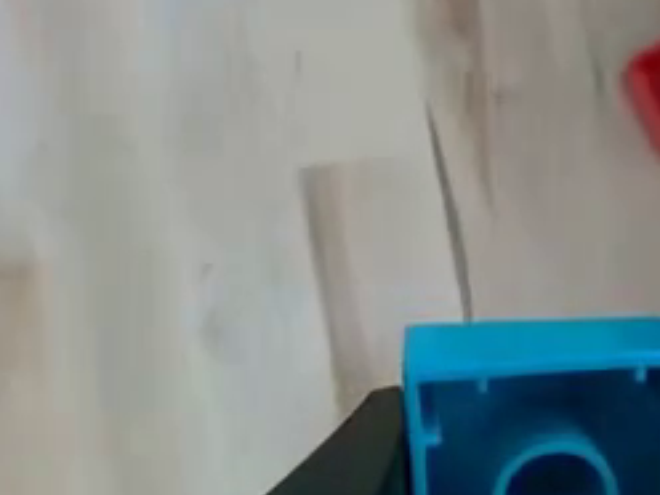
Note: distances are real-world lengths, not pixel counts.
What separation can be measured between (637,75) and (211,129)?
0.134 meters

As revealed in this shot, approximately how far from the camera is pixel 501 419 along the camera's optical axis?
92 millimetres

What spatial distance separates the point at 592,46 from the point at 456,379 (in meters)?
0.211

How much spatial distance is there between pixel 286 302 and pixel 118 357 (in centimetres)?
5.6

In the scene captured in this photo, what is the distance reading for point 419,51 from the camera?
281mm

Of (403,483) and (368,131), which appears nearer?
(403,483)

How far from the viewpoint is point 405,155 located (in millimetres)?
278

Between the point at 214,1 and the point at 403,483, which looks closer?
the point at 403,483

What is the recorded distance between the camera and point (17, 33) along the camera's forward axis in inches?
11.97

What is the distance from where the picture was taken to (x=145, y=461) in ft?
0.922

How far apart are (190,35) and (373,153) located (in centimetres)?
7.1

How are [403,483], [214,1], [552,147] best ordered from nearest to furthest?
[403,483]
[552,147]
[214,1]

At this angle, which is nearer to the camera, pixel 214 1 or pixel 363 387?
pixel 363 387

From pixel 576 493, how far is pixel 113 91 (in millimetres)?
240

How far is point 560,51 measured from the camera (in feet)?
0.898

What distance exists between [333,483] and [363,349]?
0.195 meters

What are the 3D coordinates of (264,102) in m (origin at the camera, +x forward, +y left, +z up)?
(0.288, 0.020, 0.046)

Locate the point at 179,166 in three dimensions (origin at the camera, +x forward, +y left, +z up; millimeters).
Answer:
(290, 46, 26)

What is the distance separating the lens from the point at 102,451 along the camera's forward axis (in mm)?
283

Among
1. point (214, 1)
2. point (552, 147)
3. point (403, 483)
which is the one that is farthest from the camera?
point (214, 1)

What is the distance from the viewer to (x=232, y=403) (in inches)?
10.96

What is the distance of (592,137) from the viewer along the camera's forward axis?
0.269 m

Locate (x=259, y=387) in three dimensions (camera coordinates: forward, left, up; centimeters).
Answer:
(27.8, 2.1, -4.4)
